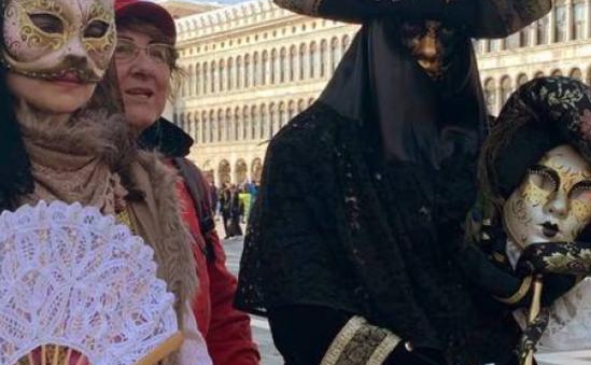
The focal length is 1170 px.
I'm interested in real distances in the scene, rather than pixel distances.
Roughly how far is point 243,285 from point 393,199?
0.34 m

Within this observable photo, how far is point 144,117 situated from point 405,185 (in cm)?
131

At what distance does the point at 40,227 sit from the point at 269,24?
75.5 m

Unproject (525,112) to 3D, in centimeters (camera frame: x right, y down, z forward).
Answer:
(46, -14, 230)

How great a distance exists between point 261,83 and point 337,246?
76.5 m

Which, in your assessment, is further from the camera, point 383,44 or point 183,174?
point 183,174

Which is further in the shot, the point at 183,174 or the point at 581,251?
the point at 183,174

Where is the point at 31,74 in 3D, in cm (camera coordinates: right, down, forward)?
(-47, -19, 211)

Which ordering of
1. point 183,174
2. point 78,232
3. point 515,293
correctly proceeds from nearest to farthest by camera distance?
point 78,232
point 515,293
point 183,174

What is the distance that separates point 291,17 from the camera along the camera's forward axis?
7311 cm

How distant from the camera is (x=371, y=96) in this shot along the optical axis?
226cm

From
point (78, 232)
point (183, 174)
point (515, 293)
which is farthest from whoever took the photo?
point (183, 174)

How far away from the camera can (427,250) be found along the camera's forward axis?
2.19 m

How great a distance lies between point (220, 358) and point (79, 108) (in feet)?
3.14

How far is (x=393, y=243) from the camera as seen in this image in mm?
2124

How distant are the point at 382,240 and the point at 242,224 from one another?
39.9 m

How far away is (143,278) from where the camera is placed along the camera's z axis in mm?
1876

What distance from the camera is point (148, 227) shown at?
84.5 inches

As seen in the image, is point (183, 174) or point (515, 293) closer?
point (515, 293)

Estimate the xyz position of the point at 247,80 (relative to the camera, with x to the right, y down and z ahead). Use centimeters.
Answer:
(-328, -696, 8016)

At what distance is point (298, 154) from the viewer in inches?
86.0

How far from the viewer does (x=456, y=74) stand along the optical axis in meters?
2.31

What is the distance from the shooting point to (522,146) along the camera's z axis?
228 cm
